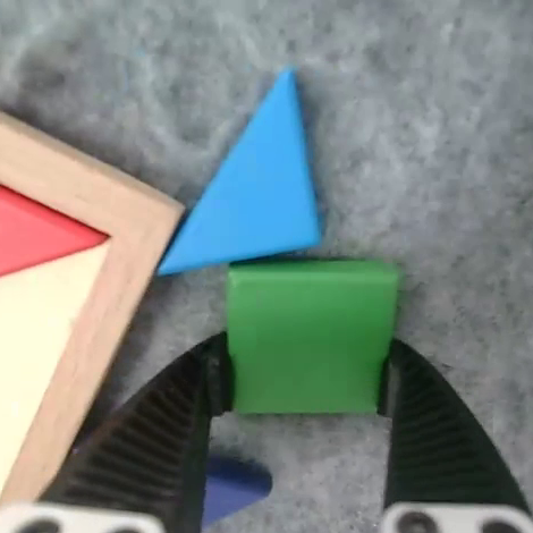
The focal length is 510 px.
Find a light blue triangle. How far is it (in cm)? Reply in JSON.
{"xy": [253, 200], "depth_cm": 10.3}
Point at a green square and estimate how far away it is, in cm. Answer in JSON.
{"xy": [313, 335], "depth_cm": 11.0}
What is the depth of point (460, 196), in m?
0.113
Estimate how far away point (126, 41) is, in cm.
9.9
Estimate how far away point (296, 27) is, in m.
0.100
